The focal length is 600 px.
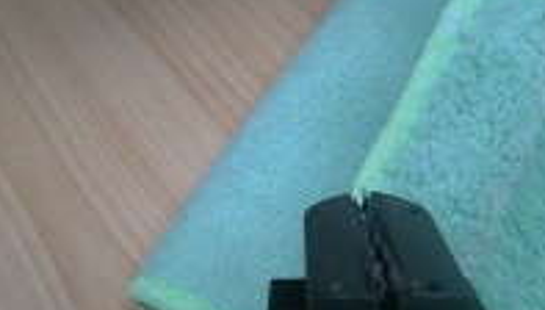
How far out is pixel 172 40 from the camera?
228 mm

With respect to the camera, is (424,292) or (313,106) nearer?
(424,292)

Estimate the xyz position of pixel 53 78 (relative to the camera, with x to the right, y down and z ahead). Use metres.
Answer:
(-0.078, -0.027, 0.225)

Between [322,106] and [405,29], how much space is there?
0.141 ft

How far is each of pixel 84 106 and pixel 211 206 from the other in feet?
0.212

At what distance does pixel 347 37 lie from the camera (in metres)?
0.213

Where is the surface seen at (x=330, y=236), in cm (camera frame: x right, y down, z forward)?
(0.9, 1.3, 9.3)

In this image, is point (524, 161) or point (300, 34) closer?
point (524, 161)

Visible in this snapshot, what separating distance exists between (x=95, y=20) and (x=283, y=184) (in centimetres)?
10.5

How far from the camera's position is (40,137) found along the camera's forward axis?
8.34 inches

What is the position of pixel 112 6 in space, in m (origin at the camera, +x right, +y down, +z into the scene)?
(-0.061, -0.056, 0.240)

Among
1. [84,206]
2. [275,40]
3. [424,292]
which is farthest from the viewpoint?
[275,40]

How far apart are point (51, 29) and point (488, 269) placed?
18.1 centimetres

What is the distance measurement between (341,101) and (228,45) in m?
0.050

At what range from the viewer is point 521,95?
0.173m

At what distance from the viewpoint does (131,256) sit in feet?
0.604

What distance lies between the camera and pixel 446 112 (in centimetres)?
16.3

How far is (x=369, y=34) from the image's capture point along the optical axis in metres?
0.213

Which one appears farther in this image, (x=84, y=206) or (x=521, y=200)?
(x=84, y=206)

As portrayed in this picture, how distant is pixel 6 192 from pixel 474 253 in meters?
0.149

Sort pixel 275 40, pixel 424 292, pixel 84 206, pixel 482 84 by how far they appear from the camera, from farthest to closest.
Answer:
pixel 275 40 → pixel 84 206 → pixel 482 84 → pixel 424 292

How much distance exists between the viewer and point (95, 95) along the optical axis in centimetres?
21.9

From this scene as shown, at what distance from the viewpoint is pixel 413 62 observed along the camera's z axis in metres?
0.205
